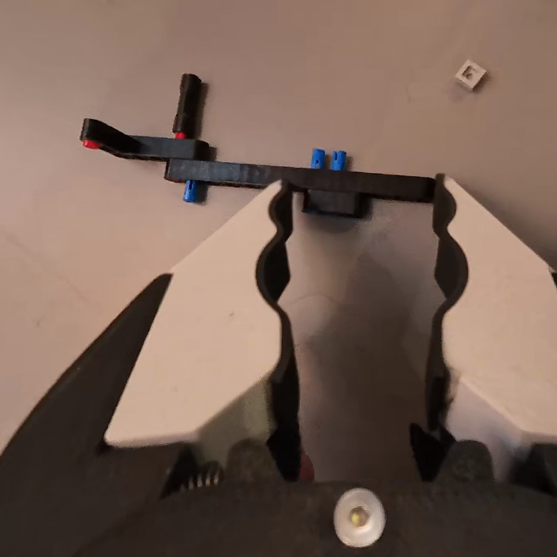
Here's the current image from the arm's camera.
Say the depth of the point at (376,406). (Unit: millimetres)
148 millimetres

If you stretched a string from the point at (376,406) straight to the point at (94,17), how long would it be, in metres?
0.200 metres

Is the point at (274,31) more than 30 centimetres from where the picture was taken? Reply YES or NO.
NO

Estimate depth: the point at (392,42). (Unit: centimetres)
14.8 centimetres

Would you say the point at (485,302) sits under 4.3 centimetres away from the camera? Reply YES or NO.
NO

